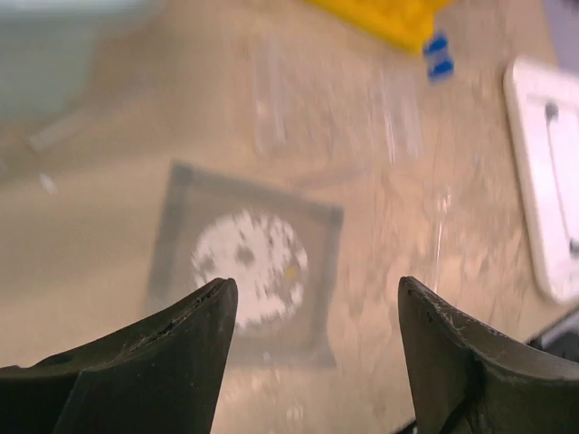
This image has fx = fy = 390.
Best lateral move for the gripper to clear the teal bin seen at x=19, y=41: right.
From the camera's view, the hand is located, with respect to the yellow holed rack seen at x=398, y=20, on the left.
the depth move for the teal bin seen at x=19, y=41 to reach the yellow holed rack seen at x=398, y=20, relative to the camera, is farther
